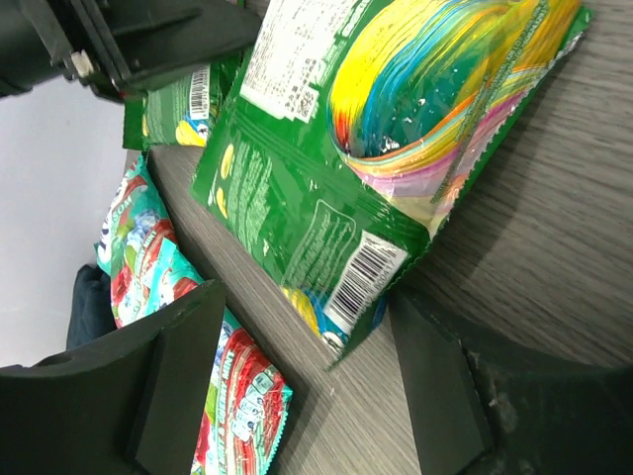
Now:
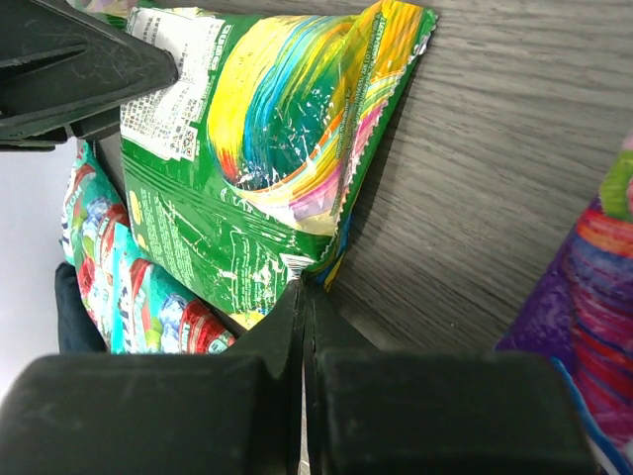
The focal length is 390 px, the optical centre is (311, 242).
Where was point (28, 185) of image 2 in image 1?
[70, 186]
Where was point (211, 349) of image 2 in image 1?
[255, 381]
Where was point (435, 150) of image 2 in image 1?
[546, 229]
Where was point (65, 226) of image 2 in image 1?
[106, 231]
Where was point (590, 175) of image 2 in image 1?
out of view
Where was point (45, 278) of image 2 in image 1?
[66, 278]
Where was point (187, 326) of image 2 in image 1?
[231, 354]
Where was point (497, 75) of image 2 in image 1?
[626, 171]
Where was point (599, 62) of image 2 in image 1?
out of view
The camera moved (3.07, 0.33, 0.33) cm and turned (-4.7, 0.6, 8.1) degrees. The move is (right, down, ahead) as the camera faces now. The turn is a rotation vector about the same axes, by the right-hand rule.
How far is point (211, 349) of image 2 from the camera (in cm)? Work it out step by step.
In image 1: (255, 381)
Lens distortion: small
Without the rotation = (255, 381) rotated by (4.7, -0.6, -8.1) degrees = (270, 353)
Parallax in x = 270 - 211 = 59 px
Pixels from centre = 270 - 311 = -41 px
Depth = (focal length * move right - pixels from centre * move ahead) / parallax = (390 * 3.07 - (-41) * 0.33) / 59 = (1197.3 - (-13.53)) / 59 = 1210.83 / 59 = 20.5 cm
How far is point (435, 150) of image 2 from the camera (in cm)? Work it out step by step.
In image 1: (546, 229)
Lens distortion: small
Without the rotation = (546, 229) rotated by (4.7, -0.6, -8.1) degrees = (536, 164)
Parallax in x = 536 - 435 = 101 px
Pixels from centre = 536 - 311 = 225 px
Depth = (focal length * move right - pixels from centre * move ahead) / parallax = (390 * 3.07 - 225 * 0.33) / 101 = (1197.3 - 74.25) / 101 = 1123.05 / 101 = 11.1 cm
